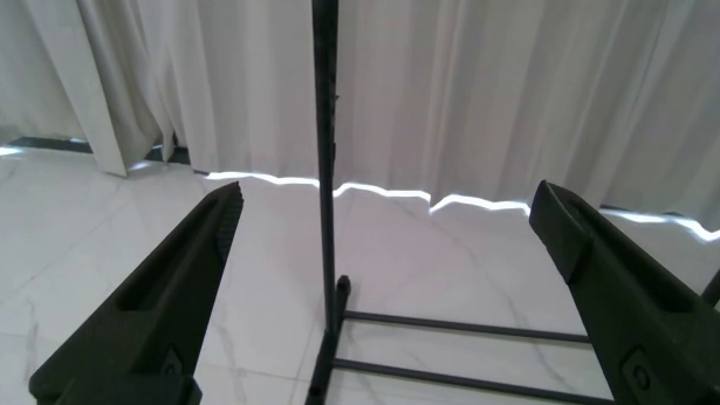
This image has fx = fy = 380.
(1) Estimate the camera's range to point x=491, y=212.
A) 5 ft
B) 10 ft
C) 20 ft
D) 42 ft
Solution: A
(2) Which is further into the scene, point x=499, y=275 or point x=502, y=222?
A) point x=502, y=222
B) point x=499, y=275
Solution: A
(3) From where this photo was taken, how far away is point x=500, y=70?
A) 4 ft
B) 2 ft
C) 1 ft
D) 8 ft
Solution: A
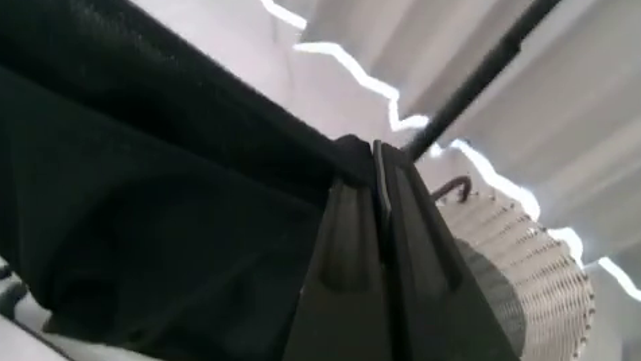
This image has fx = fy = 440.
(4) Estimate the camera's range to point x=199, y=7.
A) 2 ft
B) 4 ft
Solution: B
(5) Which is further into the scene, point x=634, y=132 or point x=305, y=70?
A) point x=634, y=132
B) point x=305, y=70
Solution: B
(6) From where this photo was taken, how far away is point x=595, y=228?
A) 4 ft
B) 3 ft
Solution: A
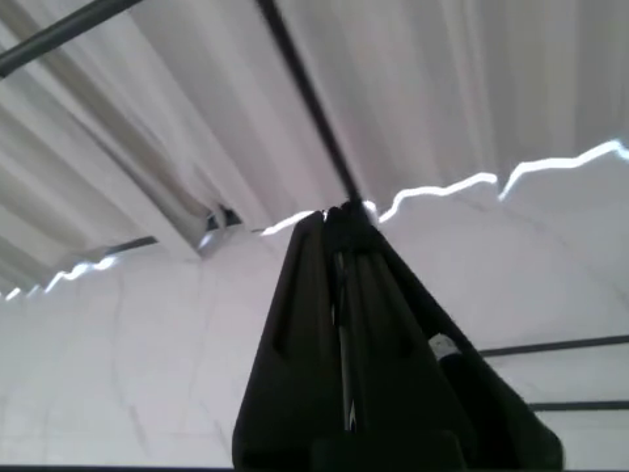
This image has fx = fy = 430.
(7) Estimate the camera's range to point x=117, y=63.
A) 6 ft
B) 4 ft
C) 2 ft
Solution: B
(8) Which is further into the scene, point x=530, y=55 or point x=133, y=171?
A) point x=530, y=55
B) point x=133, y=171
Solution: B
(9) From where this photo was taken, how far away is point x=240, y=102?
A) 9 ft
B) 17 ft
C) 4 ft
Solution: C
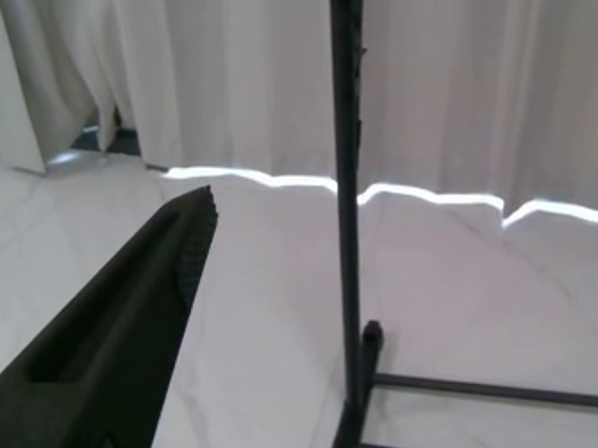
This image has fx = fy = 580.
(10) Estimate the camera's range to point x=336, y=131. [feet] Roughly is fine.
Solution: 2 ft
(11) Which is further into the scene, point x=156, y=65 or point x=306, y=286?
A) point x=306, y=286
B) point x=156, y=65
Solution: B
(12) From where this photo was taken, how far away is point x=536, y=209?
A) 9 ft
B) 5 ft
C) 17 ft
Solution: B
